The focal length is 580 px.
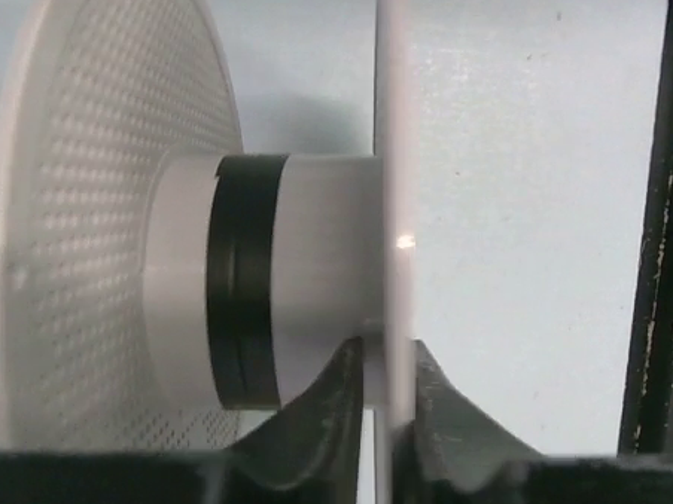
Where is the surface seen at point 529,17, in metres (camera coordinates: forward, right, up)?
(0.284, 0.095, 0.116)

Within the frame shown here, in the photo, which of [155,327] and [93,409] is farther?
[155,327]

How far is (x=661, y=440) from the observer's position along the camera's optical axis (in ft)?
0.976

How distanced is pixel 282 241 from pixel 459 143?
0.161 meters

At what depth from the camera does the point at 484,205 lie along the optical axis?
29.0 cm

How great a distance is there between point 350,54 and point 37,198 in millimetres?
203

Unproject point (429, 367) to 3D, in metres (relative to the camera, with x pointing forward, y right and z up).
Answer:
(0.118, 0.019, -0.024)

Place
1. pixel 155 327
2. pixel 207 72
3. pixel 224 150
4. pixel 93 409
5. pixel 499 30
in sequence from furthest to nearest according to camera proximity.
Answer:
pixel 499 30 → pixel 224 150 → pixel 207 72 → pixel 155 327 → pixel 93 409

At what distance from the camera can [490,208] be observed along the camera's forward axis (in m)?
0.291

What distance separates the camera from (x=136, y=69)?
6.33 inches

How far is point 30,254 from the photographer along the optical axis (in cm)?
10.9

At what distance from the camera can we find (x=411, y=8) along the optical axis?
0.283m

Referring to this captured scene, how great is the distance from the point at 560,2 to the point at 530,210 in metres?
0.103

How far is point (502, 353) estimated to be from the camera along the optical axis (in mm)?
296

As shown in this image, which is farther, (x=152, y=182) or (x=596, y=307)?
(x=596, y=307)

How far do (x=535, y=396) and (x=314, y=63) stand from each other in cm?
20.4

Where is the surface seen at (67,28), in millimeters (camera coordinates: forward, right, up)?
(123, -53, 45)

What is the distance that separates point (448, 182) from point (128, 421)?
0.196 metres

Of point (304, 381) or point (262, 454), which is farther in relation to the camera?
point (304, 381)

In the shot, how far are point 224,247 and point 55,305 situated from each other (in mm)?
48

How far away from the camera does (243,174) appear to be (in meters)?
0.167

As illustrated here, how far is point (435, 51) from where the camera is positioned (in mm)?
285

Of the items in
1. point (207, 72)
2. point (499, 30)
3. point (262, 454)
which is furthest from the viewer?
point (499, 30)
